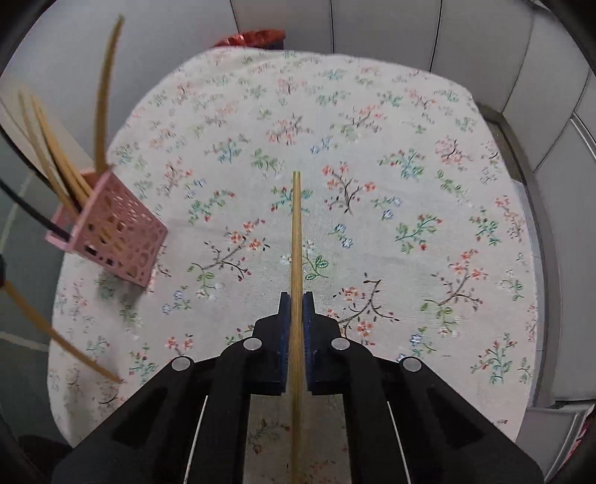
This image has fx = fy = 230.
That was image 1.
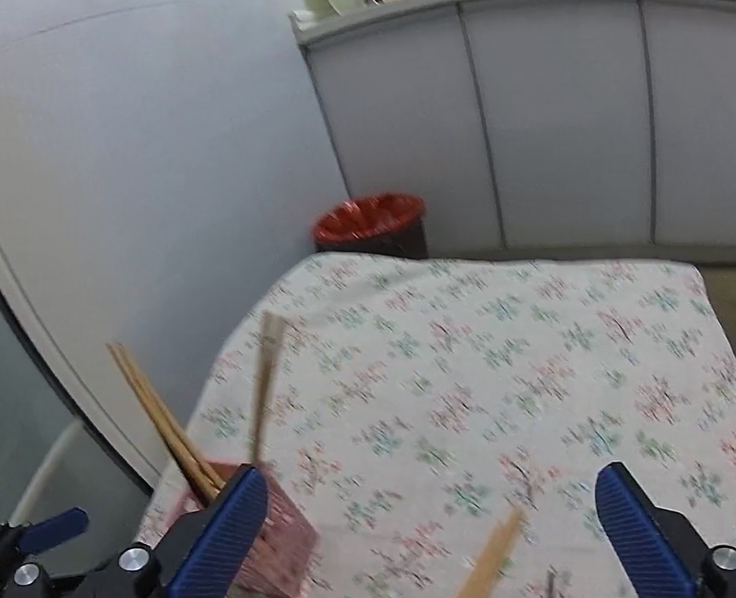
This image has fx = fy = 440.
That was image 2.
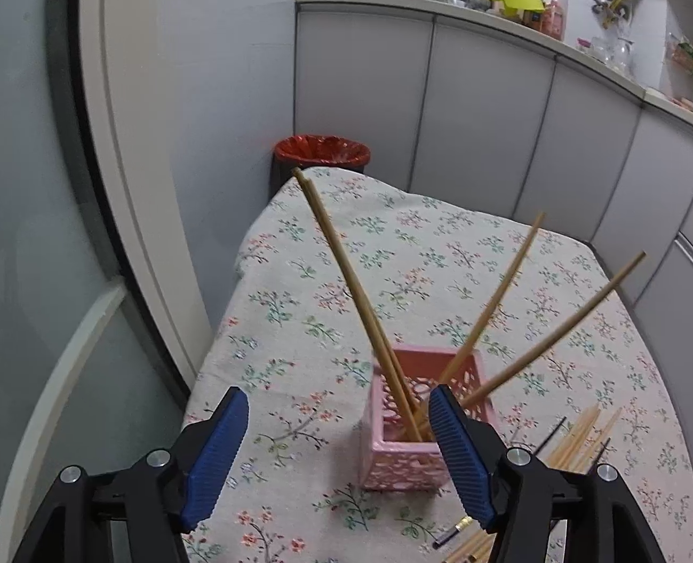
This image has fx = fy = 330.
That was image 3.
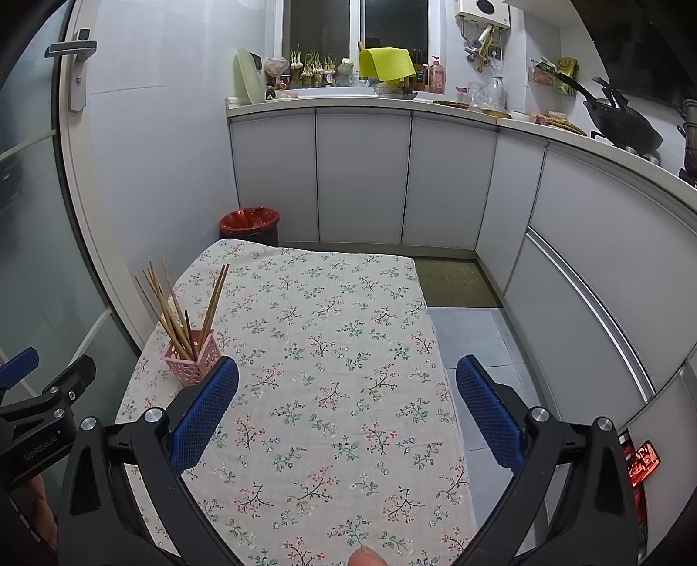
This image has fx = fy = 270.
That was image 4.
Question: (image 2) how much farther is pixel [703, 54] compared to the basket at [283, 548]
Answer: 0.342 m

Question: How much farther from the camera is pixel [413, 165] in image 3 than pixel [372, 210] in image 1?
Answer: 0.823 m

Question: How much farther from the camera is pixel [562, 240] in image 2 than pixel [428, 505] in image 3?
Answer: 0.821 m

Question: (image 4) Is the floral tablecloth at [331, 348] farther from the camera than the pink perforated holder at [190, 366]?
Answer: yes

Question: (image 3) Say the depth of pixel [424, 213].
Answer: 0.534 m

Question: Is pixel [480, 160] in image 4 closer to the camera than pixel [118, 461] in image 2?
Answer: no

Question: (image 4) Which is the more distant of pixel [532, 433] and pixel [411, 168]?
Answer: pixel [411, 168]

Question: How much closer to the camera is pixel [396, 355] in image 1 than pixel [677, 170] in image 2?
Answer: 0.664 m

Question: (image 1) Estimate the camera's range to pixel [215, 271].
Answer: 0.187 m

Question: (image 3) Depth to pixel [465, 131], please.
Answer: 0.915 m

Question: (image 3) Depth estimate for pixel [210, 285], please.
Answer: 0.588 m

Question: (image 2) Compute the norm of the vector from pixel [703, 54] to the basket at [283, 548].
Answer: 1.133 m

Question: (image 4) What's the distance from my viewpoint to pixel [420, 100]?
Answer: 1.213 m

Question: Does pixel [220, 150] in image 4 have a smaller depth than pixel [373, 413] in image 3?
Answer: no

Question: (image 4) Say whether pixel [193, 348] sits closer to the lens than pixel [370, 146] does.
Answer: yes

